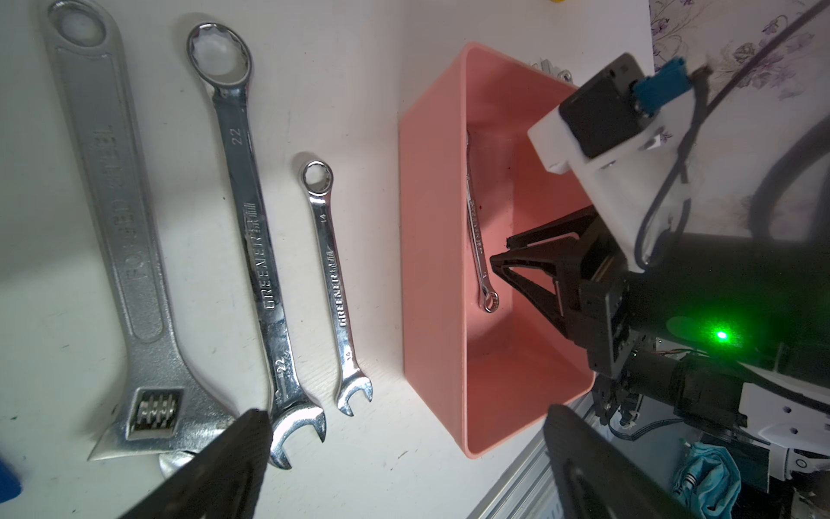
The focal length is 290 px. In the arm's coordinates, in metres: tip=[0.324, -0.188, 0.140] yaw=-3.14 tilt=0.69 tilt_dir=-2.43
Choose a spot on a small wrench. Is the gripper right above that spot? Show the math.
Small wrench: pixel (488, 298)
Spot straight below the gripper: (314, 326)
Error right in the picture ≈ 0.169 m
Error up in the picture ≈ 0.003 m
Picture right, in the arm's axes = (cos(yaw), sin(yaw)) = (cos(-3.14), sin(-3.14)) = (-1.000, -0.002)
Picture up, in the arm's axes = (-sin(yaw), cos(yaw)) = (0.002, -1.000)
Move = error right × picture right + error up × picture up = 0.169 × (-1.000, -0.002) + 0.003 × (0.002, -1.000) = (-0.169, -0.003) m
New position = tip + move = (0.324, -0.188) + (-0.169, -0.003) = (0.155, -0.191) m
Distance to move = √((-0.169)² + (-0.003)²) = 0.169 m
Lined up (within 0.02 m)? 0.169 ≥ 0.02, so no
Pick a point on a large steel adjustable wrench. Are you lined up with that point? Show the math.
Large steel adjustable wrench: pixel (171, 417)
Spot straight below the gripper: (314, 326)
Error right in the picture ≈ -0.079 m
Error up in the picture ≈ -0.034 m
Picture right, in the arm's axes = (cos(yaw), sin(yaw)) = (cos(-3.14), sin(-3.14)) = (-1.000, -0.002)
Picture up, in the arm's axes = (-sin(yaw), cos(yaw)) = (0.002, -1.000)
Move = error right × picture right + error up × picture up = -0.079 × (-1.000, -0.002) + (-0.034) × (0.002, -1.000) = (0.079, 0.034) m
New position = tip + move = (0.324, -0.188) + (0.079, 0.034) = (0.403, -0.154) m
Distance to move = √(0.079² + 0.034²) = 0.086 m
Lined up (within 0.02 m)? 0.086 ≥ 0.02, so no
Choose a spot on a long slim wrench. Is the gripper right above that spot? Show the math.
Long slim wrench: pixel (355, 381)
Spot straight below the gripper: (314, 326)
Error right in the picture ≈ 0.030 m
Error up in the picture ≈ -0.044 m
Picture right, in the arm's axes = (cos(yaw), sin(yaw)) = (cos(-3.14), sin(-3.14)) = (-1.000, -0.002)
Picture up, in the arm's axes = (-sin(yaw), cos(yaw)) = (0.002, -1.000)
Move = error right × picture right + error up × picture up = 0.030 × (-1.000, -0.002) + (-0.044) × (0.002, -1.000) = (-0.030, 0.044) m
New position = tip + move = (0.324, -0.188) + (-0.030, 0.044) = (0.294, -0.144) m
Distance to move = √((-0.030)² + 0.044²) = 0.053 m
Lined up (within 0.02 m)? 0.053 ≥ 0.02, so no
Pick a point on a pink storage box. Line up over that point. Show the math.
Pink storage box: pixel (488, 366)
Spot straight below the gripper: (314, 326)
Error right in the picture ≈ 0.159 m
Error up in the picture ≈ -0.057 m
Picture right, in the arm's axes = (cos(yaw), sin(yaw)) = (cos(-3.14), sin(-3.14)) = (-1.000, -0.002)
Picture up, in the arm's axes = (-sin(yaw), cos(yaw)) = (0.002, -1.000)
Move = error right × picture right + error up × picture up = 0.159 × (-1.000, -0.002) + (-0.057) × (0.002, -1.000) = (-0.159, 0.057) m
New position = tip + move = (0.324, -0.188) + (-0.159, 0.057) = (0.165, -0.131) m
Distance to move = √((-0.159)² + 0.057²) = 0.169 m
Already lined up (within 0.02 m)? 0.169 ≥ 0.02, so no
